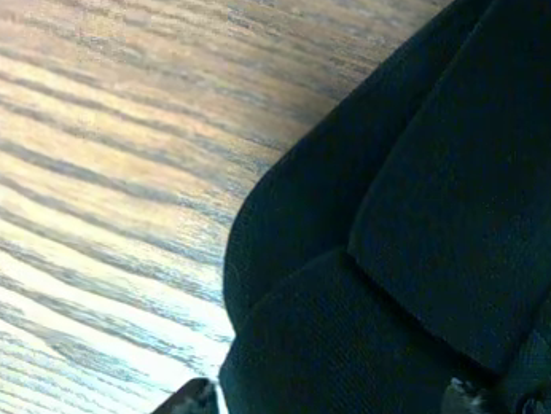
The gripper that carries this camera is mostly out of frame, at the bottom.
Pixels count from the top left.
The black T-shirt @ (519, 207) - up or down from the gripper's centerline in the wrist image?
Answer: up
Tool tip moves 2.1 cm along its heading. Still short of the black T-shirt @ (519, 207) afterwards?
Answer: yes
What's the left-right separation from the fingertips to the black T-shirt @ (519, 207)?
Answer: 4.5 cm to the right
